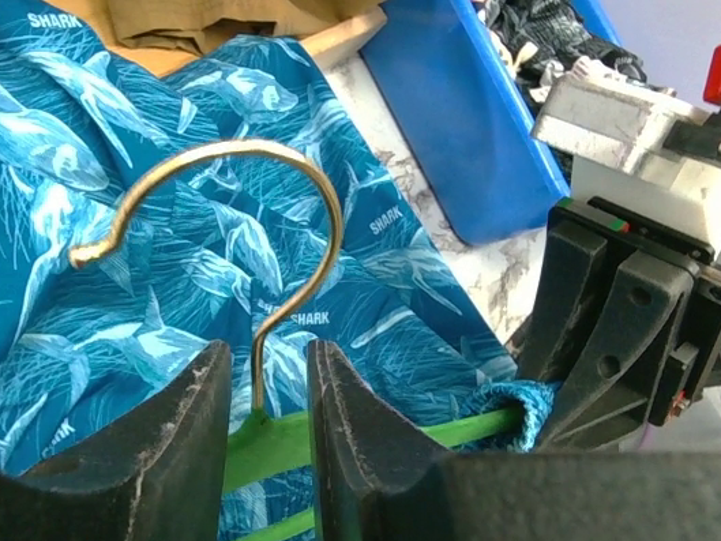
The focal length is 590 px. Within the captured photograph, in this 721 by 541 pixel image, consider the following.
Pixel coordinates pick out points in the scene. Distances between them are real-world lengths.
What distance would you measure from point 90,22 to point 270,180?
16.1 cm

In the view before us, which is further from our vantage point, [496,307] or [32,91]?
[496,307]

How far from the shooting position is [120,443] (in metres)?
0.079

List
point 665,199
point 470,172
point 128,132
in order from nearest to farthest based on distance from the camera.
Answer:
1. point 665,199
2. point 128,132
3. point 470,172

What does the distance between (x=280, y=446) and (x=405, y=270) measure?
243 mm

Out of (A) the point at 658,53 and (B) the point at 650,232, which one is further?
(A) the point at 658,53

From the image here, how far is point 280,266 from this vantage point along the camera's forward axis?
1.271 feet

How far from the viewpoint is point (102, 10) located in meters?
0.391

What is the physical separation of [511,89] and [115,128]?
1.035ft

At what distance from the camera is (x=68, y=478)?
6.2 centimetres

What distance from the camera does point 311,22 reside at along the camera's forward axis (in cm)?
46.1

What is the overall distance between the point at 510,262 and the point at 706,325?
384mm

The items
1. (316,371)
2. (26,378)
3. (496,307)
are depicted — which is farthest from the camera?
(496,307)

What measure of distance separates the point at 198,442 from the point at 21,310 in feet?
0.586

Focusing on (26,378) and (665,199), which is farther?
(26,378)

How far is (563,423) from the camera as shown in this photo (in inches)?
10.14

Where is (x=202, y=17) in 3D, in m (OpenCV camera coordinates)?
(-0.113, -0.181, 0.412)

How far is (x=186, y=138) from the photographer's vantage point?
339 mm

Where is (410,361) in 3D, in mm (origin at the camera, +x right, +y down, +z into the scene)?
(30, 57, 371)

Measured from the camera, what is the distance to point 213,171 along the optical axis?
1.175 ft

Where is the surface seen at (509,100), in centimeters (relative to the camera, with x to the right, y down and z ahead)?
(11.6, -13.5, 48.1)

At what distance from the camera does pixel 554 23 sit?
589 mm

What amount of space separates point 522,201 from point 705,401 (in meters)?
0.468
